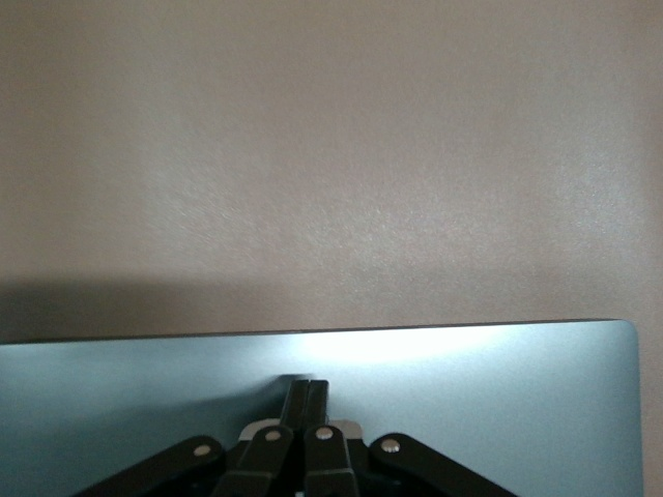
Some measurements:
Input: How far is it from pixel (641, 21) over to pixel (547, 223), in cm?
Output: 13.6 cm
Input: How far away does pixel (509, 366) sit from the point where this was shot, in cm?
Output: 19.7 cm
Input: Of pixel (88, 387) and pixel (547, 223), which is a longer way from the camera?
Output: Pixel (547, 223)
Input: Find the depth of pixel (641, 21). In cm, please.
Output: 23.0 cm
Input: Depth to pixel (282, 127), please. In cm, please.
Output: 18.4 cm
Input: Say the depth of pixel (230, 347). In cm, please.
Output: 17.0 cm
